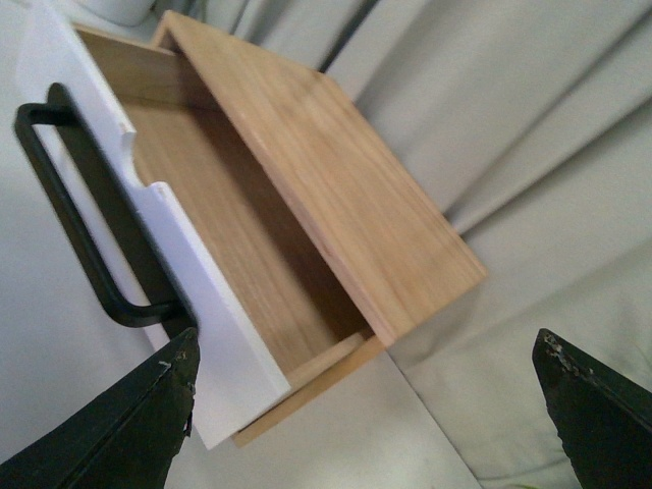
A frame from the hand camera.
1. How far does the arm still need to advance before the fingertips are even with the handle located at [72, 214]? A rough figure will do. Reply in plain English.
5 inches more.
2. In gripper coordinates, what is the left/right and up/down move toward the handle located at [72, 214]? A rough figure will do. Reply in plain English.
Shift 6 inches left and 1 inch down.
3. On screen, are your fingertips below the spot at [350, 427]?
No.
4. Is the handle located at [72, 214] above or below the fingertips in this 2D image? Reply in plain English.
In the 2D image, the handle located at [72, 214] is above the fingertips.
